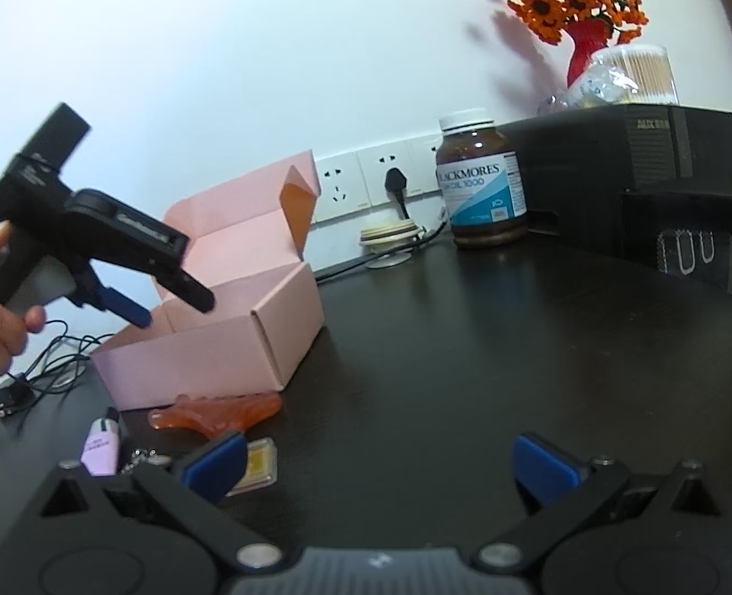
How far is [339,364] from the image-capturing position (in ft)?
0.92

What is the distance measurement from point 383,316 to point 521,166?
0.30 metres

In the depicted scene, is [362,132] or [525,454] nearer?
[525,454]

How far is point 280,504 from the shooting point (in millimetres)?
160

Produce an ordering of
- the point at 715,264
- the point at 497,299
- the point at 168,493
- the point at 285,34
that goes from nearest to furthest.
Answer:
the point at 168,493 → the point at 497,299 → the point at 715,264 → the point at 285,34

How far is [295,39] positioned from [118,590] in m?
0.66

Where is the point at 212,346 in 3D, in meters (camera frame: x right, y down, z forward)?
(-0.101, 0.031, 0.255)

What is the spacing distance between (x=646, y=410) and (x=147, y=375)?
0.32m

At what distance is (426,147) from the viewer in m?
0.60

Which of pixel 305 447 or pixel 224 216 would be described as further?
pixel 224 216

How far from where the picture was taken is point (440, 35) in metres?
0.57

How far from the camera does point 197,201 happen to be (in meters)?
0.45

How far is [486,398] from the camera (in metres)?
0.20

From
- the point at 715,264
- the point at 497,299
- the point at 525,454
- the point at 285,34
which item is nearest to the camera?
the point at 525,454

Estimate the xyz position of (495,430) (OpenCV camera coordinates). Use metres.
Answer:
(0.058, 0.059, 0.170)

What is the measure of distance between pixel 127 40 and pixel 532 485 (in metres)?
0.73

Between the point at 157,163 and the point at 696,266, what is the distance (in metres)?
0.78

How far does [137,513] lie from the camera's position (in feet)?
0.23

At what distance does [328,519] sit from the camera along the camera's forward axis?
145mm

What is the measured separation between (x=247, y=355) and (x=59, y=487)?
0.19m

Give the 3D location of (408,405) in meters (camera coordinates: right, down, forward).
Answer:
(0.022, 0.056, 0.210)

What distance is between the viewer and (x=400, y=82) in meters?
0.58

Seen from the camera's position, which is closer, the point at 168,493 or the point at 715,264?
the point at 168,493
